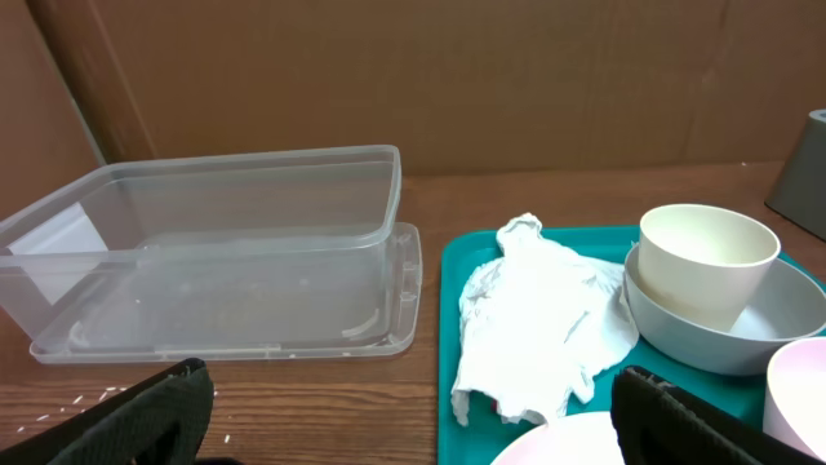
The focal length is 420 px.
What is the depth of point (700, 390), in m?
0.274
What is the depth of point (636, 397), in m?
0.086
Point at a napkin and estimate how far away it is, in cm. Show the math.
Pixel: (549, 328)
Edge pixels: (459, 298), (595, 375)
Span in pixels = √((595 - 459)² + (375 - 298)²) = 156 px
True span ≈ 11.6 cm
Distance from the camera = focal length × true span / span in pixels = 420 × 11.6 / 156 = 31.2 cm
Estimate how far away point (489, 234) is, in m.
0.429
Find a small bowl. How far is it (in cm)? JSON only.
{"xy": [781, 318], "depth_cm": 29.6}
